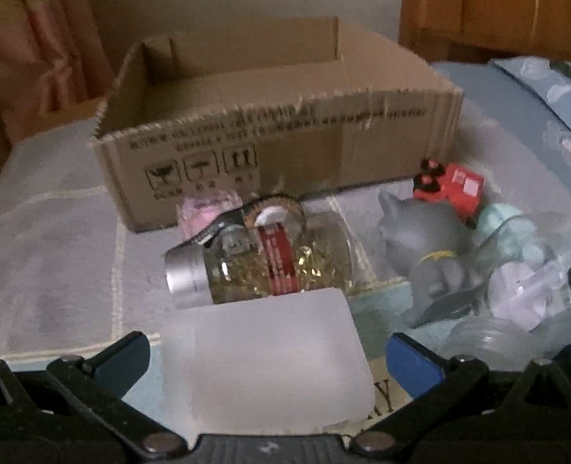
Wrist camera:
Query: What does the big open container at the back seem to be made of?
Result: Brown cardboard
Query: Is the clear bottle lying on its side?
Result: Yes, it is.
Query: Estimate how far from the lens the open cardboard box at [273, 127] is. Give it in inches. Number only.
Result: 8.2
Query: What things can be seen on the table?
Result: An open box, a clear bottle with a silver cap, a white rounded block, a grey animal figure, a small red item, a pink item and some clear plastic or glass items
